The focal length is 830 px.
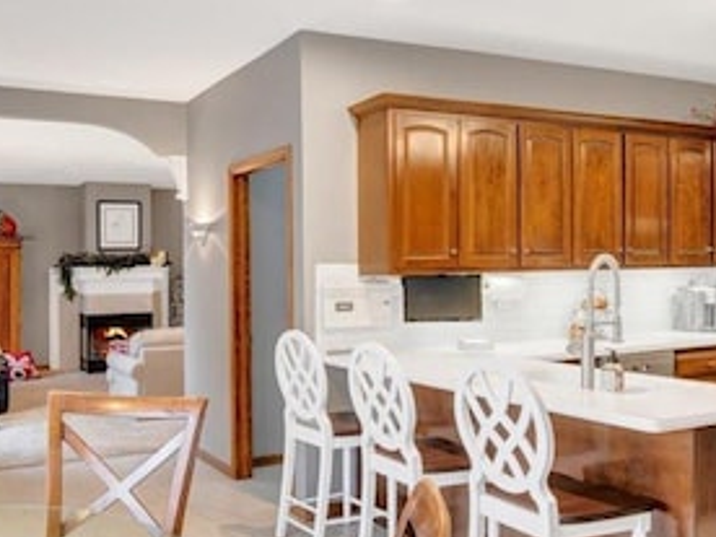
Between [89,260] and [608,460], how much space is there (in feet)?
29.9

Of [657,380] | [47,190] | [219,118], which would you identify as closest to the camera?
[657,380]

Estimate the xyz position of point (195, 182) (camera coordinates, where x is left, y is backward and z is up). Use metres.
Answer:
(1.21, -6.11, 0.62)

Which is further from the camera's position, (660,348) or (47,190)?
(47,190)

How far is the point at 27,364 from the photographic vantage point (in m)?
9.47

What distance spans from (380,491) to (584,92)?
9.65 feet

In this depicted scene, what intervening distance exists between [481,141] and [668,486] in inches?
96.5

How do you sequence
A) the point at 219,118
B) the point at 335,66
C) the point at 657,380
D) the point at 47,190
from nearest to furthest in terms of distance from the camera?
1. the point at 657,380
2. the point at 335,66
3. the point at 219,118
4. the point at 47,190

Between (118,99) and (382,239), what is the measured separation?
263 centimetres

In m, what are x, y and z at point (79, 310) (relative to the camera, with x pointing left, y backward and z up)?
(3.83, -10.97, -0.57)

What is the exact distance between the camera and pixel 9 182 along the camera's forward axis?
35.8 ft

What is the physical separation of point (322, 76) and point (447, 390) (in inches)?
75.4

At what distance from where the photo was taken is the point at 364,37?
480 cm

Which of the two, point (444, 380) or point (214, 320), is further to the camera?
point (214, 320)

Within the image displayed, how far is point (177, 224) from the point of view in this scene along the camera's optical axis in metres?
12.2

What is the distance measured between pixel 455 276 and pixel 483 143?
777mm

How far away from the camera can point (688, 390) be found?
310cm

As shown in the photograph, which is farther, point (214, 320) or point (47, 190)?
point (47, 190)

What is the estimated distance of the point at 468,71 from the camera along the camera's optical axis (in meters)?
5.15

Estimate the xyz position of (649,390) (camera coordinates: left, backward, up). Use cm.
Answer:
(-106, -314, -46)

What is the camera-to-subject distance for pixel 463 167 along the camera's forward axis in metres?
4.64

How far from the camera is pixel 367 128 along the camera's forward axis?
4625mm

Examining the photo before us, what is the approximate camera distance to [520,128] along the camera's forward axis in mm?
4852
